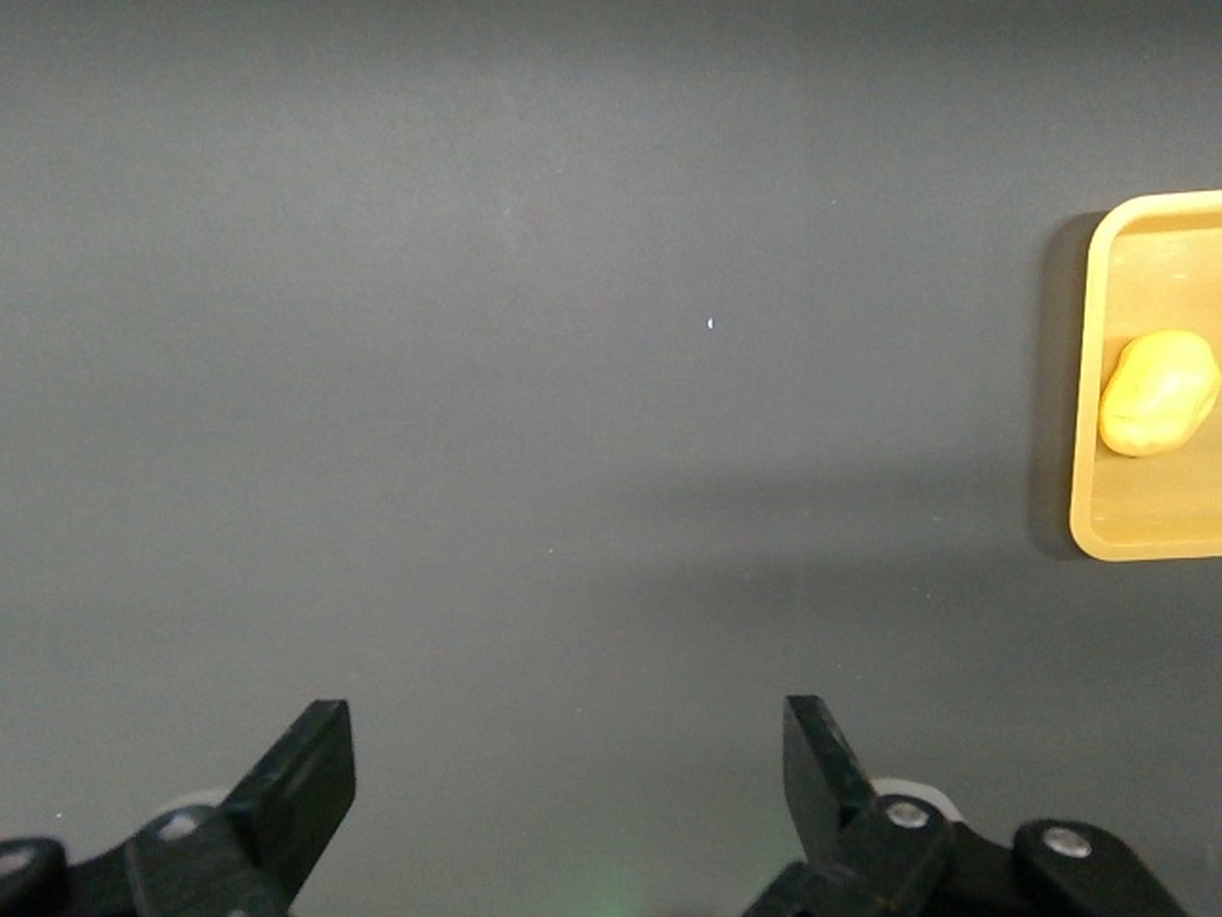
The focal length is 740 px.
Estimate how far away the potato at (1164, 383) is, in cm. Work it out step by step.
Real size ≈ 9.2 cm
Edges: (1129, 455), (1191, 332)
Size in pixels = √((1191 − 1129)² + (455 − 332)²) = 138 px
Depth = focal length × real size / size in pixels = 740 × 9.2 / 138 = 49.3 cm
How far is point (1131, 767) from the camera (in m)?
0.63
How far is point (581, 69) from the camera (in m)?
0.52
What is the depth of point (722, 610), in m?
0.61
